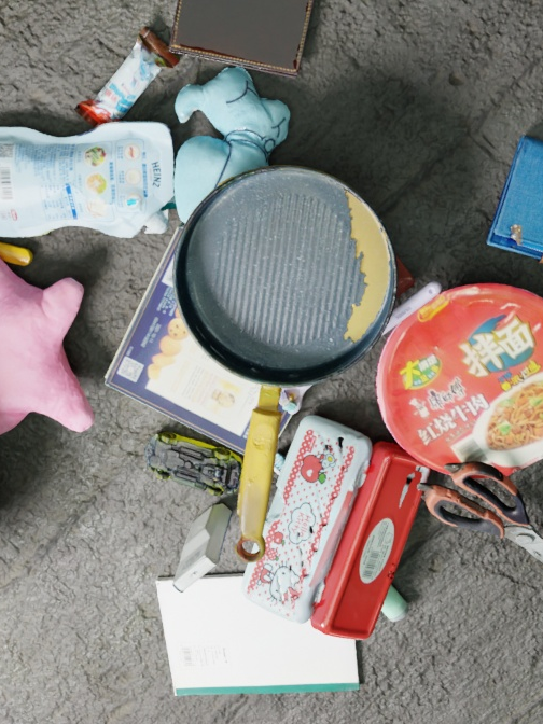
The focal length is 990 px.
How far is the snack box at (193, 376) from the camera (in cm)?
97.1
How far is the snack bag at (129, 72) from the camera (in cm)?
92.0
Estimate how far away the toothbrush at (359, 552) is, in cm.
102.9
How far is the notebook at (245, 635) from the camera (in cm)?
107.9
